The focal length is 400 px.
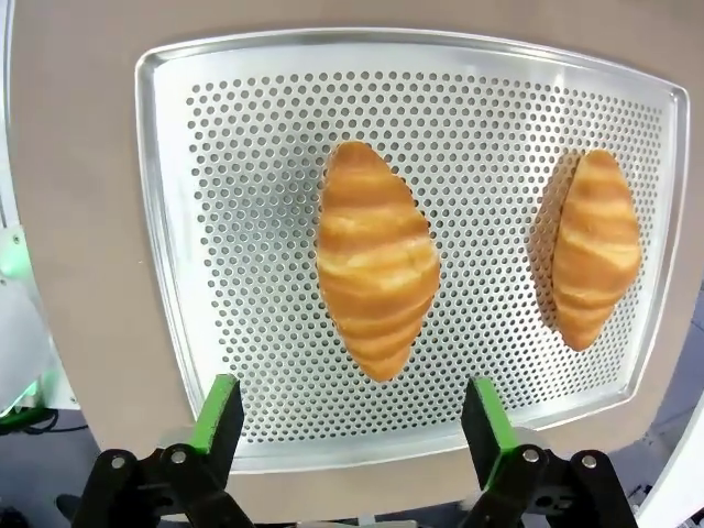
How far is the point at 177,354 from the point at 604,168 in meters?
0.306

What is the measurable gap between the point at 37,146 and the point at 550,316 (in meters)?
0.390

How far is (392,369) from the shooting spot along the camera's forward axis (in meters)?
0.241

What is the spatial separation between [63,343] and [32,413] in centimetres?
27.6

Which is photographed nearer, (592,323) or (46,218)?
(46,218)

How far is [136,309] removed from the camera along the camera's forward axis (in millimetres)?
242

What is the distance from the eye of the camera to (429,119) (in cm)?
22.2

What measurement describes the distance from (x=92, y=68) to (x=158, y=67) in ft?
0.160

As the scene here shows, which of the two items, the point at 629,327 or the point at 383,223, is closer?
the point at 383,223

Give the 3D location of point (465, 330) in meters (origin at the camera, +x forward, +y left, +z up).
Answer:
(0.275, -0.081, -0.042)

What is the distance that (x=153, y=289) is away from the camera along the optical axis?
0.240 m

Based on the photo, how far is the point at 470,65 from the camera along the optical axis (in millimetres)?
213

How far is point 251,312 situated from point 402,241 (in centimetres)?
11.1

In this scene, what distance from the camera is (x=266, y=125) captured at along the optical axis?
0.214 m

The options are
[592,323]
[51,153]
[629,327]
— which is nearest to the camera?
[51,153]

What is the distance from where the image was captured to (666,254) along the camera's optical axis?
10.91 inches

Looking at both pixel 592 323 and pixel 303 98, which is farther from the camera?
pixel 592 323

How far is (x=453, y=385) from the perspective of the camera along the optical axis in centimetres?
29.1

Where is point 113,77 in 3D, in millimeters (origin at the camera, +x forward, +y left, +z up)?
(190, 145, 118)

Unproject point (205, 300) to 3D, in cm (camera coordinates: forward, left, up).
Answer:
(24.4, 9.5, -1.8)

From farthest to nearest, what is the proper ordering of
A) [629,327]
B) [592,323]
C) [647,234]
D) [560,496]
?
[629,327]
[647,234]
[592,323]
[560,496]

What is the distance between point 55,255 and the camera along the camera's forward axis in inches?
8.70

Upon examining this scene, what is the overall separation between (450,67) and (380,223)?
0.108 m
